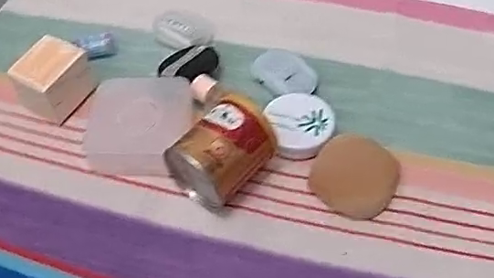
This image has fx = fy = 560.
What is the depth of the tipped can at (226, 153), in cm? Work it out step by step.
Actual size ≈ 5.2 cm
Opposite edges: (195, 124), (250, 177)
Apparent size = √((250 − 195)² + (177 − 124)²) = 76 px
Distance from the camera = focal length × actual size ÷ apparent size = 560 × 5.2 ÷ 76 = 38.3 cm
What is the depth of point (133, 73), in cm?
48.1
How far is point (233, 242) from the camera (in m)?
0.378
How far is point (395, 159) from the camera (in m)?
0.407
